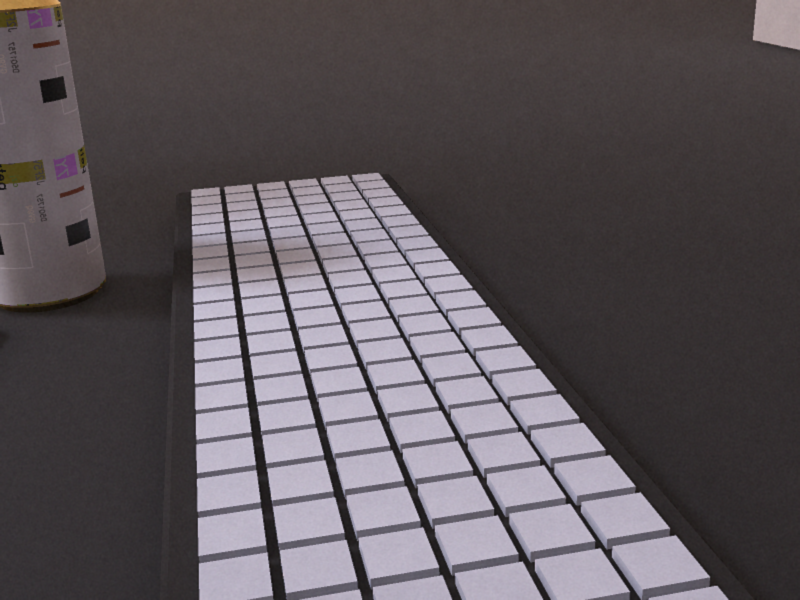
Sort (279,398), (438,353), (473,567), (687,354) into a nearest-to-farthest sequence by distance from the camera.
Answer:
(473,567)
(279,398)
(438,353)
(687,354)

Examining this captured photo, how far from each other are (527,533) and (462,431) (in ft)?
0.17

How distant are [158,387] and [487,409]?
0.430 feet

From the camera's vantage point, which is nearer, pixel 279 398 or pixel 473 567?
pixel 473 567

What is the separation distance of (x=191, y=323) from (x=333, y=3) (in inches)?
76.98

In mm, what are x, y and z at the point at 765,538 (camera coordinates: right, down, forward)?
(96, 63, 249)

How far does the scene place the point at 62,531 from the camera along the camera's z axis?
0.27 metres

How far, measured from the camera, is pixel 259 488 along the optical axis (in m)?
0.26

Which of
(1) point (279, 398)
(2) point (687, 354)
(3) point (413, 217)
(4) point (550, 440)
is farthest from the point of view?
(3) point (413, 217)

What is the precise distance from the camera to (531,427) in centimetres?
27.6

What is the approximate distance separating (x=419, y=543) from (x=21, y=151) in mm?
265

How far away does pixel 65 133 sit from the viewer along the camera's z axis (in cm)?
40.7

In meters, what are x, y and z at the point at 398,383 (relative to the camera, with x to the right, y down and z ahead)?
(0.000, 0.027, 0.305)

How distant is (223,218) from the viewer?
19.82 inches

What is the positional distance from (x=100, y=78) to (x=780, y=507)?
105.6cm

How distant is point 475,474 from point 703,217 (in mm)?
310

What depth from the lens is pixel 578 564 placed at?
21.5 centimetres

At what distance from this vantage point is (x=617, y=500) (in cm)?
23.8

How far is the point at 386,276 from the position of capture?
40.0 cm

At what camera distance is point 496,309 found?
0.37 metres

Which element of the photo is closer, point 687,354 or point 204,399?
point 204,399

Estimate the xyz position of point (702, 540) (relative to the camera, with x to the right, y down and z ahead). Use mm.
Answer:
(72, 58, 226)

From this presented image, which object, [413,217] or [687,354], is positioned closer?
[687,354]
